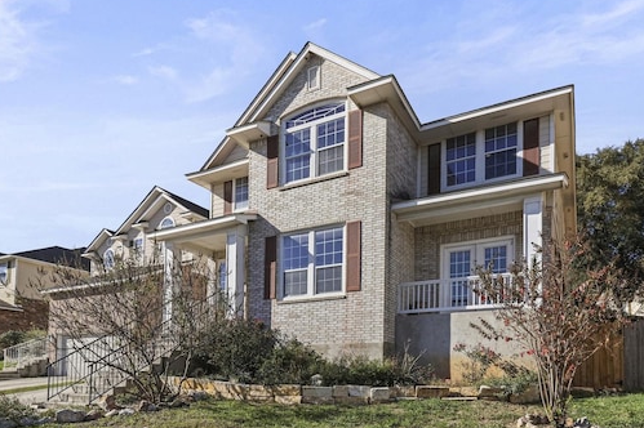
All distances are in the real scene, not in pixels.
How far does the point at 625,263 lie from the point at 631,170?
4505mm

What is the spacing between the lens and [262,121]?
1775 centimetres

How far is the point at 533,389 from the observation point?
36.2 feet

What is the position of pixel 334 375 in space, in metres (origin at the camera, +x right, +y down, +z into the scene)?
(0.26, 3.23, 12.27)

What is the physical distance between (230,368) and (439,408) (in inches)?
186

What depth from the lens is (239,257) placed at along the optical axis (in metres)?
17.6

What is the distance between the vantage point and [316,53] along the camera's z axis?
17322mm

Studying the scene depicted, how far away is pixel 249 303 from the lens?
1735 cm

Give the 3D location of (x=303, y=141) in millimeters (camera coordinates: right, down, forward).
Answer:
(-500, -2023, 17344)

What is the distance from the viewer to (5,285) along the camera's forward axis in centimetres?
3598

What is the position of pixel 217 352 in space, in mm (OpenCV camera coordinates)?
(-2208, 2932, 13075)

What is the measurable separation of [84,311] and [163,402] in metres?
2.32

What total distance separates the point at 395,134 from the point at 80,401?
9.67 m

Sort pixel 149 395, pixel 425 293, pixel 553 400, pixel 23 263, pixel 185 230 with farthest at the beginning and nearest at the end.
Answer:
pixel 23 263
pixel 185 230
pixel 425 293
pixel 149 395
pixel 553 400

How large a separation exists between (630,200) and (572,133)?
15476mm

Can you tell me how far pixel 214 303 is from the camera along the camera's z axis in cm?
1341

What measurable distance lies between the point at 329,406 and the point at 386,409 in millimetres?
1034

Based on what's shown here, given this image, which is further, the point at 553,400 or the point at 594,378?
the point at 594,378

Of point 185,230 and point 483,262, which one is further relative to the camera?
point 185,230

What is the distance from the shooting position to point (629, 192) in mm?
29641

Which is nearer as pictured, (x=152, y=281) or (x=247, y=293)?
(x=152, y=281)

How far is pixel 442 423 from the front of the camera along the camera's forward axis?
897cm

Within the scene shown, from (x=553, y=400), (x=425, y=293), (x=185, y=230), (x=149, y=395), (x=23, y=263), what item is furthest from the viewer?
(x=23, y=263)
